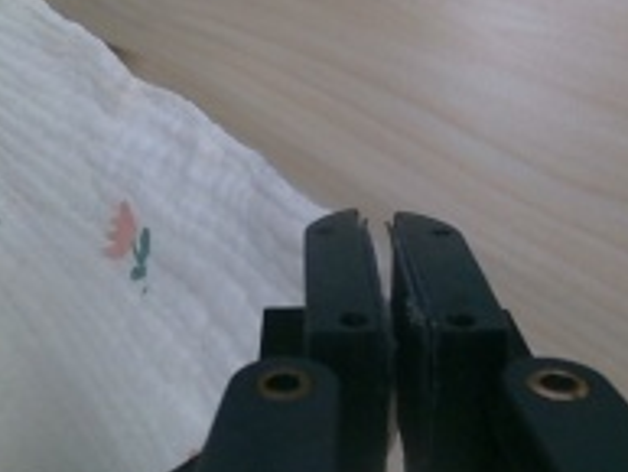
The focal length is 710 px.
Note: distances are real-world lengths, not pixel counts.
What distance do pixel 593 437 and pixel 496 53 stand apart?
228 mm

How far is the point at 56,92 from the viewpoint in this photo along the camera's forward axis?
0.233 metres

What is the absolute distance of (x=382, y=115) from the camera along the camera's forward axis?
0.839ft

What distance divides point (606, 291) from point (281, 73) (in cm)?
15.5

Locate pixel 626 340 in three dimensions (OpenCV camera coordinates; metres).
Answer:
(0.080, 0.027, 0.180)

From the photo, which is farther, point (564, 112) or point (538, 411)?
point (564, 112)

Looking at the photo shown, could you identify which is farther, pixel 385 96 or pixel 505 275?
pixel 385 96

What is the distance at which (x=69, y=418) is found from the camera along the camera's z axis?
19.2 cm

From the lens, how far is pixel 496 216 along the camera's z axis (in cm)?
21.5

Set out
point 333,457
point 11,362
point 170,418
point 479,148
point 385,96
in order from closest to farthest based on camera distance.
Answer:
point 333,457 → point 170,418 → point 11,362 → point 479,148 → point 385,96

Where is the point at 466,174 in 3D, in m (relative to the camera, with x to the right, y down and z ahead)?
(0.049, -0.020, 0.229)

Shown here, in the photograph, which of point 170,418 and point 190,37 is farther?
point 190,37

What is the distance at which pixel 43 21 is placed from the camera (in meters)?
0.240

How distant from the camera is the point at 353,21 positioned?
30.1 centimetres

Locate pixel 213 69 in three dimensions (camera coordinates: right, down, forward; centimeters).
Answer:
(-4.2, -7.0, 29.7)

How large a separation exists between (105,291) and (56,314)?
1.8cm

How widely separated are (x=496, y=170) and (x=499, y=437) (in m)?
0.167

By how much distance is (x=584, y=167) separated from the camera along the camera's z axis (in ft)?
0.723

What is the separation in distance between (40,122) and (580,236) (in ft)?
0.571

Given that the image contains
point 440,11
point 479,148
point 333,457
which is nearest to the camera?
point 333,457

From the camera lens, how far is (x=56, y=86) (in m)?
0.234

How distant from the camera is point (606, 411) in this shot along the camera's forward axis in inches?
2.54

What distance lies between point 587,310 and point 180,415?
110 millimetres
